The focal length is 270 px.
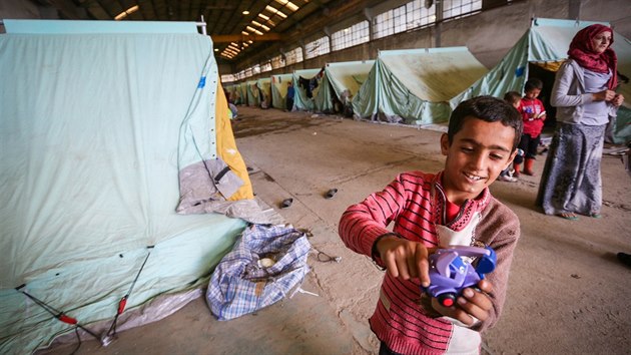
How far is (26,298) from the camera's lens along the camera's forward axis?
167 centimetres

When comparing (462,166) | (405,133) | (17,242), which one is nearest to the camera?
(462,166)

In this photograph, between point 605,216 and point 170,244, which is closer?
point 170,244

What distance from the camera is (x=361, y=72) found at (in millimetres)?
10547

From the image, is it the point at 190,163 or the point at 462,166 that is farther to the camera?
the point at 190,163

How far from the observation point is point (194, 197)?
7.21 feet

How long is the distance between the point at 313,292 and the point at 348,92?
29.4 feet

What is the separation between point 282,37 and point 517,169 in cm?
2102

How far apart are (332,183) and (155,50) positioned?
257cm

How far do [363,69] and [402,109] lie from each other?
142 inches

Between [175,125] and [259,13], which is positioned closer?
[175,125]

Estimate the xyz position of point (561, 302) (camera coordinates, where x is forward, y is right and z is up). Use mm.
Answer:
(1711, 1536, -779)

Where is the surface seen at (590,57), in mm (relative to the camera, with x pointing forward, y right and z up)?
(2193, 2201, 958)

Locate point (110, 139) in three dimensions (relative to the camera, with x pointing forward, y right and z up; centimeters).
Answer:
(210, -157, 29)

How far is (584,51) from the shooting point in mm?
2203

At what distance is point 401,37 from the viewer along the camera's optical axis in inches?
468

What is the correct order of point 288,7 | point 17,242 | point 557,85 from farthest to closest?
point 288,7 → point 557,85 → point 17,242

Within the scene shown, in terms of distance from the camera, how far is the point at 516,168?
140 inches

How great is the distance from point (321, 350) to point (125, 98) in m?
2.28

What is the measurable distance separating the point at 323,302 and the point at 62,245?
1801 mm

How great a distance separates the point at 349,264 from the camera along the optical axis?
220cm

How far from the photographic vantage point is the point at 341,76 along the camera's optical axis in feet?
34.0

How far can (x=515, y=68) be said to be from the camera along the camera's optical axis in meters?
5.39
